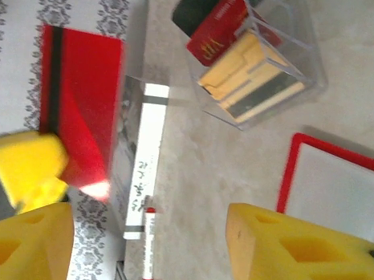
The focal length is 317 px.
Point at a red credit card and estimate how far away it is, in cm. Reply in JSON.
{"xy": [80, 105], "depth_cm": 16.1}
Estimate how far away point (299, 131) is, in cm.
23.6
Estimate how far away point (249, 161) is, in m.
0.291
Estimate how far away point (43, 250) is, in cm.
6.9
